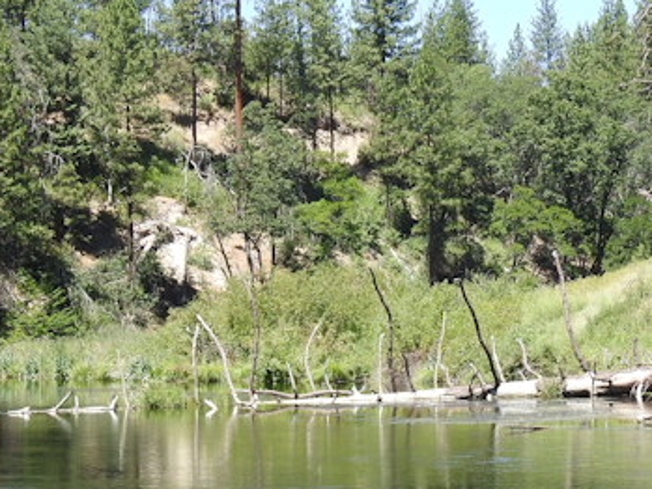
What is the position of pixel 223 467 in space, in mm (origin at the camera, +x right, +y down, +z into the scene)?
(-2183, 4752, 25623)

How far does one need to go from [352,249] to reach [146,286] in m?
13.1

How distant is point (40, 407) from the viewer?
40.6 m

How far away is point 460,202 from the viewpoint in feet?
256

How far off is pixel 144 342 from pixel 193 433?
22.1 m

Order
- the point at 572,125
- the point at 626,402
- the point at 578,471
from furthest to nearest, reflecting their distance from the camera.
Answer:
the point at 572,125 > the point at 626,402 > the point at 578,471

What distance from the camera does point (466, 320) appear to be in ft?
148

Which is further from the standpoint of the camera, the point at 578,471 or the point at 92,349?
the point at 92,349

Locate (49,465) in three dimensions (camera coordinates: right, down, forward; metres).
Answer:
(-5.88, 4.74, 26.12)

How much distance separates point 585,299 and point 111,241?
3928 cm

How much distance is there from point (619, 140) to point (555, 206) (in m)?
5.59

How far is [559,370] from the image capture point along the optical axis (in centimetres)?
4009

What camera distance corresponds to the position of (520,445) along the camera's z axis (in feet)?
92.1

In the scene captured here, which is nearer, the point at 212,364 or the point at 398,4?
the point at 212,364

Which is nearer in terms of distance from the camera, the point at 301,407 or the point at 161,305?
the point at 301,407

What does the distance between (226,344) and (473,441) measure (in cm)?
2123

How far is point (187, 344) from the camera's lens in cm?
4929

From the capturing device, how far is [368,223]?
79810 millimetres

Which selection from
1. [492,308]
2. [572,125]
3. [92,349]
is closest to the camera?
[492,308]

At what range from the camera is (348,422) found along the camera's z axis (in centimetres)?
3539

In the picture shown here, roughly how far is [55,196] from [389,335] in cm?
3472

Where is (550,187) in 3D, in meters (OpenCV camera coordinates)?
(14.27, -3.67, 75.83)

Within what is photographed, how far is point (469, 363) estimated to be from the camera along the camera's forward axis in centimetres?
4288
